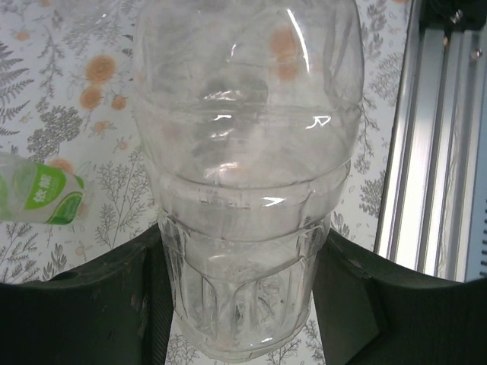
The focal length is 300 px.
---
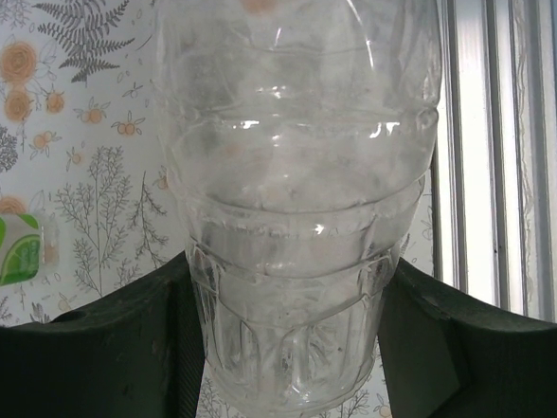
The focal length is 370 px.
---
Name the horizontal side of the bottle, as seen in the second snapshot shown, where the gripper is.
Right
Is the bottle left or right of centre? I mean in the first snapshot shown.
Left
